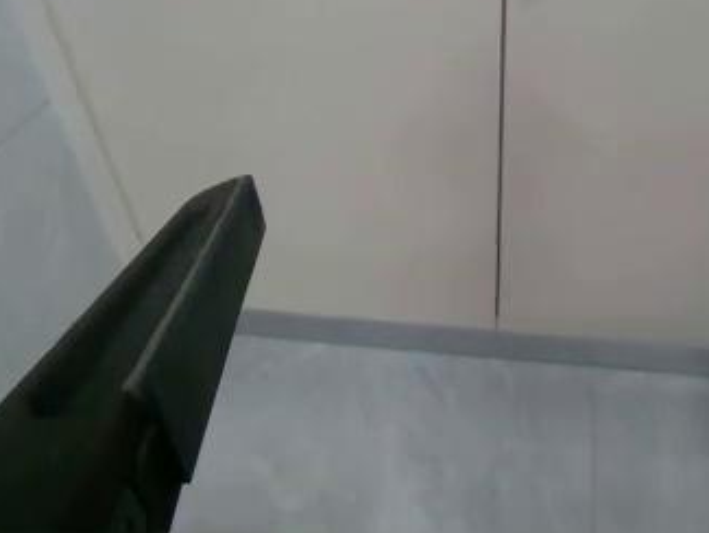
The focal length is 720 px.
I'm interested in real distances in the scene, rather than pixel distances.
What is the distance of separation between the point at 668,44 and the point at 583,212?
189 millimetres

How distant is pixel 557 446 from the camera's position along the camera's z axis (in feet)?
2.680

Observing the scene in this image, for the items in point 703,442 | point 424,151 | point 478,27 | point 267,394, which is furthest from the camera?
point 267,394

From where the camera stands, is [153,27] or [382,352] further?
[382,352]

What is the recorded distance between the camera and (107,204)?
801 millimetres

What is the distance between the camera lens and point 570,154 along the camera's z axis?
0.615 metres

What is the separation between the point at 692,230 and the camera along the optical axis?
0.641 meters

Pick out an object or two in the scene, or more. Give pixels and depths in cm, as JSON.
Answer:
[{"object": "grey floor", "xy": [500, 459], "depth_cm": 81.9}, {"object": "double cabinet doors", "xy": [500, 44], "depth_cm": 55.6}]

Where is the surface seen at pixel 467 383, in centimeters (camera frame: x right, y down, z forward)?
(14.5, 14.9, 90.1)

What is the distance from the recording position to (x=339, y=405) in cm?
91.0

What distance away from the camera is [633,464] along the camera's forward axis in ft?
2.572

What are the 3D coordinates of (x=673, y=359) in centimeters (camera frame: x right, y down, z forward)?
(40.0, 11.9, 84.7)

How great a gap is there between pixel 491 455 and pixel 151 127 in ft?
1.680

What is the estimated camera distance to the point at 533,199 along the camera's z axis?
0.663 meters

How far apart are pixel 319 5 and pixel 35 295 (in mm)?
396

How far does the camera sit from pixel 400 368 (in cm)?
93.8

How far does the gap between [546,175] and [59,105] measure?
18.34 inches

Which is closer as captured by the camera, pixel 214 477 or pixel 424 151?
pixel 424 151
